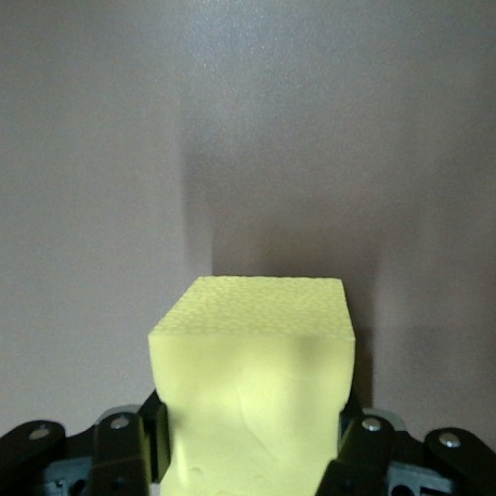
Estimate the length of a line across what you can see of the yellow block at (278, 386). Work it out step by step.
True size ≈ 5.7 cm
Opposite edges: (156, 386), (349, 386)
Size in the image = 349 - 156 = 193 px
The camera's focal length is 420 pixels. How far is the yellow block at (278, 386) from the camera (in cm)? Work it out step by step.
Distance from the camera = focal length · true size / size in the image = 420 · 5.7 / 193 = 12.4 cm
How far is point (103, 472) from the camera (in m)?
0.09
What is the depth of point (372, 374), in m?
0.19
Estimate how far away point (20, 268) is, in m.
0.19
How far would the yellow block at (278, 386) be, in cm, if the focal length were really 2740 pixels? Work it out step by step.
Distance from the camera = focal length · true size / size in the image = 2740 · 5.7 / 193 = 80.9 cm
